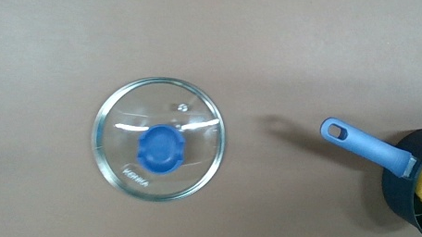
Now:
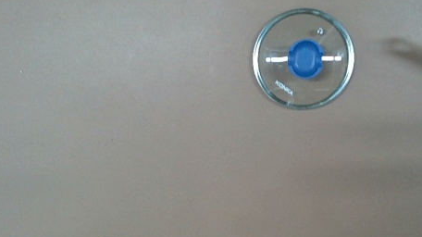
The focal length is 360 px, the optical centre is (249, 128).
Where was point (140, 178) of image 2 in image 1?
out of view
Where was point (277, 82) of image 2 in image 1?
[126, 170]
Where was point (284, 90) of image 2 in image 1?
[136, 180]
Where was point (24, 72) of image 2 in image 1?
out of view
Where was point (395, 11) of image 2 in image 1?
[273, 85]
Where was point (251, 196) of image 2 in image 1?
out of view
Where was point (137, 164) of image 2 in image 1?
out of view
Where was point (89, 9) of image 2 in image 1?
out of view
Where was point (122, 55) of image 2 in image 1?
out of view
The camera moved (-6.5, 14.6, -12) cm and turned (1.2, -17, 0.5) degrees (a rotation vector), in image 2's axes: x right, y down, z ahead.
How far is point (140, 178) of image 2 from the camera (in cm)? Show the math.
In image 1: out of view, so can't triangulate
Depth by eye ≈ 67.4 cm
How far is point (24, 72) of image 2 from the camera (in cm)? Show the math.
In image 1: out of view, so can't triangulate
Depth by eye ≈ 65.6 cm
